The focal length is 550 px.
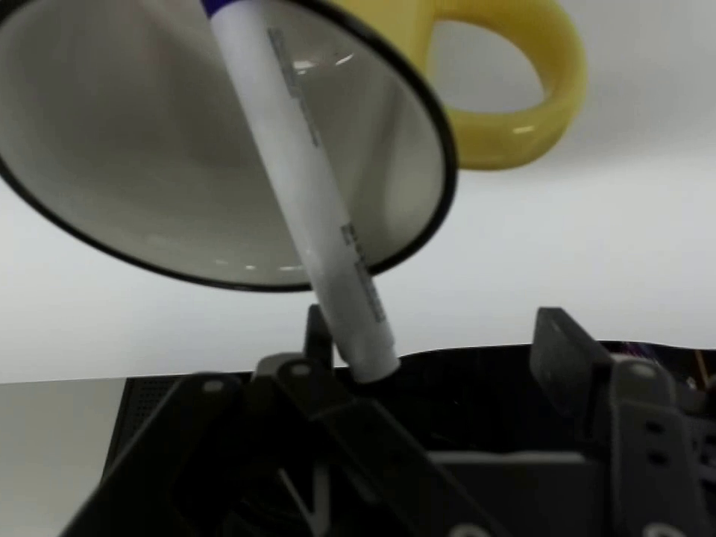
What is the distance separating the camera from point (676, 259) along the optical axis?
30.0cm

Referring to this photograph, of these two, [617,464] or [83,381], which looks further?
[83,381]

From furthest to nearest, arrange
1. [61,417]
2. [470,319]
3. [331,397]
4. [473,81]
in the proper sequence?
[61,417]
[470,319]
[473,81]
[331,397]

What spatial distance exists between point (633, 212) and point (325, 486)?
22.2 centimetres

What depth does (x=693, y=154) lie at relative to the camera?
0.750 feet

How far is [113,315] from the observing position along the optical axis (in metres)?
0.40

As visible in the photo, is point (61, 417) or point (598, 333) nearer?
point (598, 333)

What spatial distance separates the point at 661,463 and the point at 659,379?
0.130 feet

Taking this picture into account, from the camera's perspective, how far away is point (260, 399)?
11.9 centimetres

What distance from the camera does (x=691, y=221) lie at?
0.27 metres

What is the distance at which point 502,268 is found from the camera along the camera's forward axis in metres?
0.32

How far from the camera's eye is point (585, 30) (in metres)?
0.18

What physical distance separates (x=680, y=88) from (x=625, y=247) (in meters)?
0.11

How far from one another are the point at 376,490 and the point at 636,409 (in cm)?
5.3

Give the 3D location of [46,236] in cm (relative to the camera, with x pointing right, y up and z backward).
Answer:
(-17.4, 1.8, -30.0)

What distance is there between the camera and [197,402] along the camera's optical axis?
10.7 cm

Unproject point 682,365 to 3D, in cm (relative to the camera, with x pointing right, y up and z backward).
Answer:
(37.7, -11.2, -65.0)
